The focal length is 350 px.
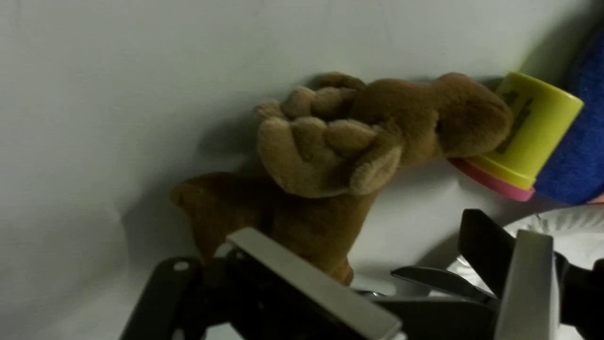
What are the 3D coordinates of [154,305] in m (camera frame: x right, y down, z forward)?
(-0.037, 0.033, 0.085)

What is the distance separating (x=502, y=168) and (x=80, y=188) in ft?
0.867

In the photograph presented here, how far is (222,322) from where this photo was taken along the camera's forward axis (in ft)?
0.365

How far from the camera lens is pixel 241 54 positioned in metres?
0.192

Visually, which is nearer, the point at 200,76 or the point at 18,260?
the point at 200,76

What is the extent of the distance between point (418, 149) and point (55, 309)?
0.344m

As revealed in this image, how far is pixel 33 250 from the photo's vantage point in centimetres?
27.5

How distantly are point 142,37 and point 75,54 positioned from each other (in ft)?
0.133

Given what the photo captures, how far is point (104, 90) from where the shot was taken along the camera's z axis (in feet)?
0.668

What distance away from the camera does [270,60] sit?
0.194m

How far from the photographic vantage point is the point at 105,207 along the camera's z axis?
25.3cm

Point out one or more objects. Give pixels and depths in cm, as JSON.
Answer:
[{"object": "plush moose", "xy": [339, 175], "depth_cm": 16.8}]

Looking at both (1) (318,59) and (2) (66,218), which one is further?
(2) (66,218)

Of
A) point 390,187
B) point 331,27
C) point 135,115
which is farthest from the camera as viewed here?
point 390,187

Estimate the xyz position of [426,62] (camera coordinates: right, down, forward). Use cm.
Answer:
(6.9, -6.1, 19.5)

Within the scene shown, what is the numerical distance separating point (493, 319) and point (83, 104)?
0.230 m

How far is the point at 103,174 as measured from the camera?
0.237 m

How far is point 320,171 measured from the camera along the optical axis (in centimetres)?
16.8
